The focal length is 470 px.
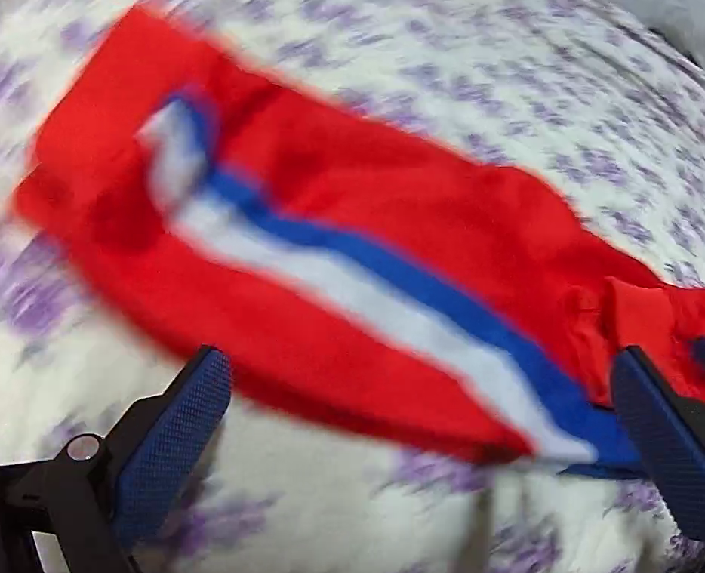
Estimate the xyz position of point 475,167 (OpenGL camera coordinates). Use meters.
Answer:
(0.072, 0.070, -0.262)

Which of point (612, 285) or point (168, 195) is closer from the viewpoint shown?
point (168, 195)

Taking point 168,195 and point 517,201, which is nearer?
point 168,195

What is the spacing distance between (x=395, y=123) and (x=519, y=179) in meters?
0.089

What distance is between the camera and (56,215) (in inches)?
5.59

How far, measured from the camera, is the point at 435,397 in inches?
6.36

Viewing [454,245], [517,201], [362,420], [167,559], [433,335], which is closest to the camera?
[167,559]

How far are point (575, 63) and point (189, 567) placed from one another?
84.2 centimetres

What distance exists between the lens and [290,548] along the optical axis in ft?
0.422

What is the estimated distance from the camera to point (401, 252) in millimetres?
196

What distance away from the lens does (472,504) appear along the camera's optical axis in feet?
0.504

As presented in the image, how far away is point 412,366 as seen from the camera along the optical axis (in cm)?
16.8

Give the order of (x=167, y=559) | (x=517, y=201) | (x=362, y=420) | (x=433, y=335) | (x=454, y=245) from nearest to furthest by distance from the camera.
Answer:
(x=167, y=559), (x=362, y=420), (x=433, y=335), (x=454, y=245), (x=517, y=201)

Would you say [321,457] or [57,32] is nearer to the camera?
[321,457]

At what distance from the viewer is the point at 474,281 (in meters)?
0.208

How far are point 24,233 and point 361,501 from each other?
0.147m

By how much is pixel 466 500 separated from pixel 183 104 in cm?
17.5

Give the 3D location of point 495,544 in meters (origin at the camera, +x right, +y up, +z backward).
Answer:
(0.050, -0.101, -0.153)

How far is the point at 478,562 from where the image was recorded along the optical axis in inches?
5.91

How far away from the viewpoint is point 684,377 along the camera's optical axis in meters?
0.219

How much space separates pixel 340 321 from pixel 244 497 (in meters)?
0.072

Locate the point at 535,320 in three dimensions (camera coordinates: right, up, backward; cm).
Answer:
(9.1, -1.9, -22.0)

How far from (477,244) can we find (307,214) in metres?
0.089
